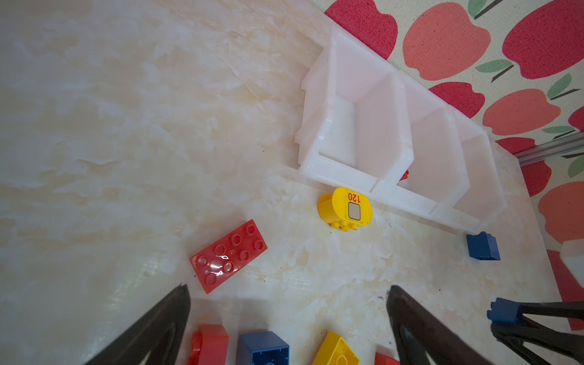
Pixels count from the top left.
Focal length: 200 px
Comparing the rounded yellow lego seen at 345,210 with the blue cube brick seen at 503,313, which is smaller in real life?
blue cube brick
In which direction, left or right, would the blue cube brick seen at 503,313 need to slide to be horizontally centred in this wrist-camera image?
left
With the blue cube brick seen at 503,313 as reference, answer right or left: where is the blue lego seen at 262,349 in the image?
left
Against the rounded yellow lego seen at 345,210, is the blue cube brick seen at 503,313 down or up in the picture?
down
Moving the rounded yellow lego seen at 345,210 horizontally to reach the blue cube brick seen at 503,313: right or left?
right
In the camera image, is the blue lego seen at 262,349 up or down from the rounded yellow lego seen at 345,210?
down
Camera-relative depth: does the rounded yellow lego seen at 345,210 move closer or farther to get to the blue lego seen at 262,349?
closer
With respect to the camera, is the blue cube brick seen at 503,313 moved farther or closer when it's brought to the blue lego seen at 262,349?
closer
